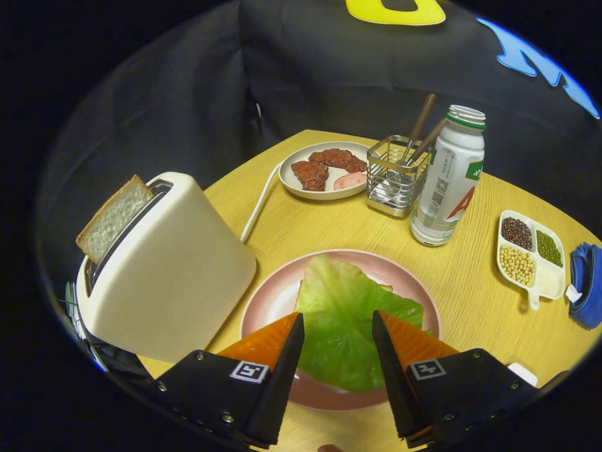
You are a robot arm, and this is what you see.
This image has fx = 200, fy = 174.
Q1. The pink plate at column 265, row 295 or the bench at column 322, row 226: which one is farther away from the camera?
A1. The bench is further away.

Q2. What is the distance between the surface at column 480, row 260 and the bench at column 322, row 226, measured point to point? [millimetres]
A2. The distance is about 227 millimetres.

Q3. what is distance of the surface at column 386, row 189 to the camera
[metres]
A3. Depth: 0.258 metres.

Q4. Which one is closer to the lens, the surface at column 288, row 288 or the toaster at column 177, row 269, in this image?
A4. I'd say the toaster at column 177, row 269.

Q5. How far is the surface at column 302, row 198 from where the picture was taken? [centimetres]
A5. Approximately 33.4 centimetres.

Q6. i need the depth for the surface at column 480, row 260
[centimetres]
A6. Depth: 17.7 centimetres.

